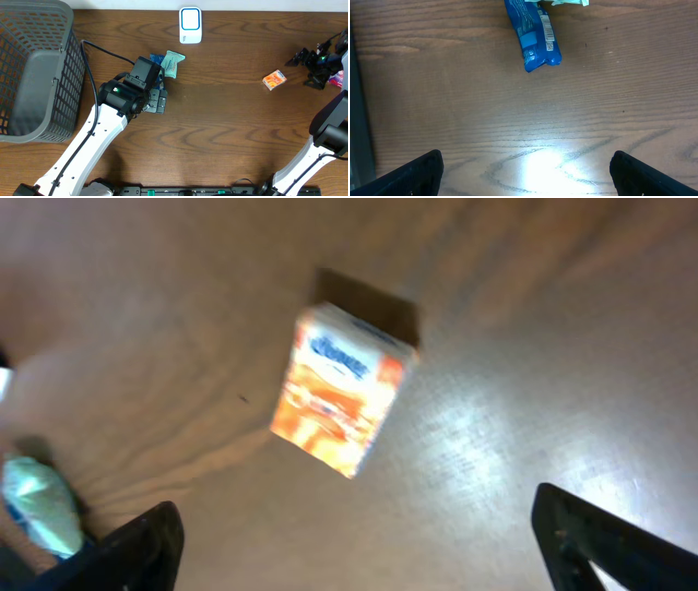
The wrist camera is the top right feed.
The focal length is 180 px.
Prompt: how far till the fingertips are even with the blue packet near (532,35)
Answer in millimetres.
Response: Approx. 174 millimetres.

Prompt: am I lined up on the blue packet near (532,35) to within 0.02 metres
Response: No.

